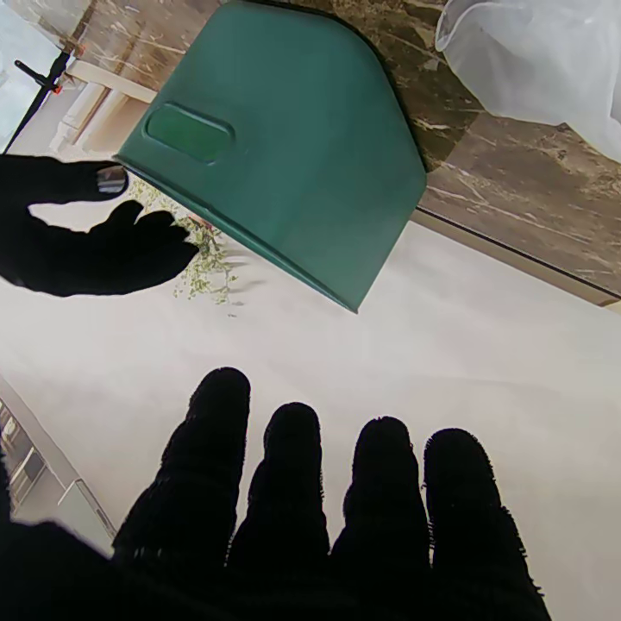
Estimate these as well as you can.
From this view, does the green container seen at (268, 141) appear wider than 7.9 centimeters? Answer yes or no.
=> Yes
In the wrist camera image, does the green container seen at (268, 141) need to be moved right or left to be at the glove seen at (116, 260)?
=> Left
Looking from the glove in the image, is the green container seen at (268, 141) up or down?
=> Up
